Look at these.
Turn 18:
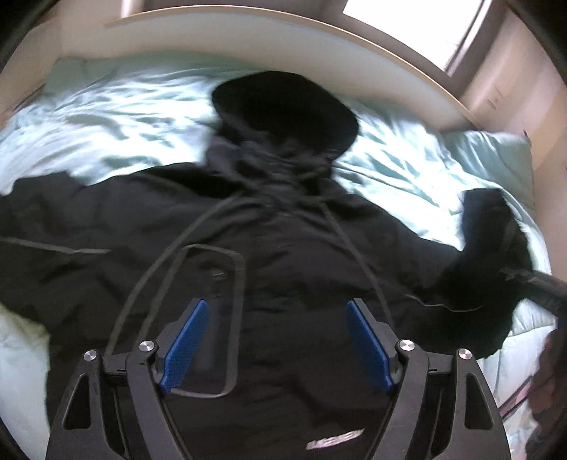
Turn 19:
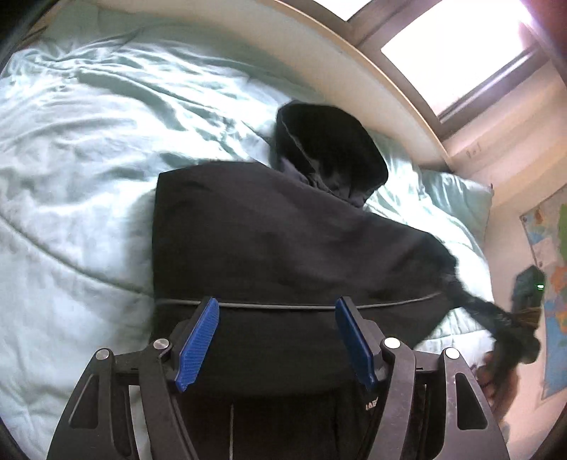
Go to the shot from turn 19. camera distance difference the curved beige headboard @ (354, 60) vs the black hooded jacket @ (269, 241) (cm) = 26.1
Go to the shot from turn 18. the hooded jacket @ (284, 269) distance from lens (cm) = 26.6
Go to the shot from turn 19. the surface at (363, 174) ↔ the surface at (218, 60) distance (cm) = 44.8
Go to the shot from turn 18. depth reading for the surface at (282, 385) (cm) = 20.0
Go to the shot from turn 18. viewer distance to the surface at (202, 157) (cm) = 30.1
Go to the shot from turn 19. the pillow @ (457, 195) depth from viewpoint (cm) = 67.0
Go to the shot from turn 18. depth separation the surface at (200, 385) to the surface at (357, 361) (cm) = 5.2
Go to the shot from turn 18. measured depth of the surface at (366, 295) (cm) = 27.4
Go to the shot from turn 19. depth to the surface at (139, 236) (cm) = 21.0
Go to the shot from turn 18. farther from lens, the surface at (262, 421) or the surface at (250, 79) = surface at (250, 79)
